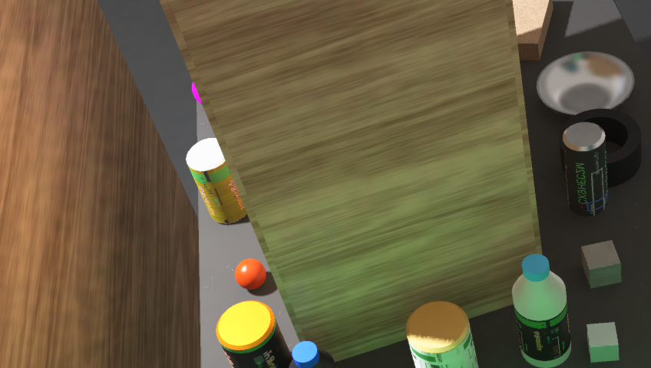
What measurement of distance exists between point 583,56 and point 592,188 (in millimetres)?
305

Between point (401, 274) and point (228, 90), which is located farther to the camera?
point (401, 274)

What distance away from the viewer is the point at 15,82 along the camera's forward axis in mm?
1511

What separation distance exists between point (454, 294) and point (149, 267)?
33.36 inches

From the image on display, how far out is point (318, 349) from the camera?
124.3cm

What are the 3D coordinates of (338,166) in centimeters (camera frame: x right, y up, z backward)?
(1.4, 1.8, -111.2)

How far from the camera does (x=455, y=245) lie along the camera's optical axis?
4.066ft

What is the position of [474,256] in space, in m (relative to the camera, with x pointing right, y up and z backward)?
(0.180, -0.087, -1.260)

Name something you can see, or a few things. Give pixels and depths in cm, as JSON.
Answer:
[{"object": "cube", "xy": [603, 342], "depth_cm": 123.5}, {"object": "bowl", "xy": [585, 83], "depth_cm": 158.7}, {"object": "can", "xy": [215, 182], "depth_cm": 148.7}, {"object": "ball", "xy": [250, 274], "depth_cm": 142.6}]

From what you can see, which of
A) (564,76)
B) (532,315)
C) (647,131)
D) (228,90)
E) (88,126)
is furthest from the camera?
(88,126)

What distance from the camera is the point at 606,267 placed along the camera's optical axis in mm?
1303

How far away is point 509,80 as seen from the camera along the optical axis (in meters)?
1.083

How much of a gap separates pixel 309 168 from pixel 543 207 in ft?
1.529

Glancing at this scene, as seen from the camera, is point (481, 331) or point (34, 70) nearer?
point (481, 331)

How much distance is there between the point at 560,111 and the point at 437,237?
39.7 centimetres

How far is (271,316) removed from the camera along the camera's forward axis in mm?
1275

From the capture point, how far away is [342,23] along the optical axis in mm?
988

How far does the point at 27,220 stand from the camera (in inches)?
56.43
